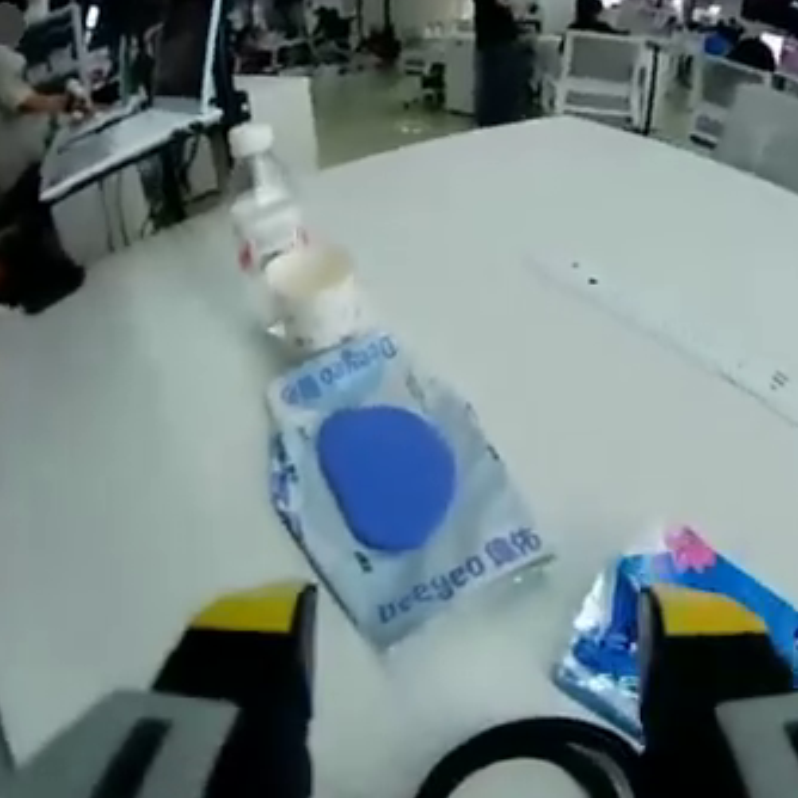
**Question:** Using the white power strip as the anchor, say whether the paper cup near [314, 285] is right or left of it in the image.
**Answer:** Left.

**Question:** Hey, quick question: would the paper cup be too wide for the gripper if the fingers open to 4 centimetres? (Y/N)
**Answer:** Y.

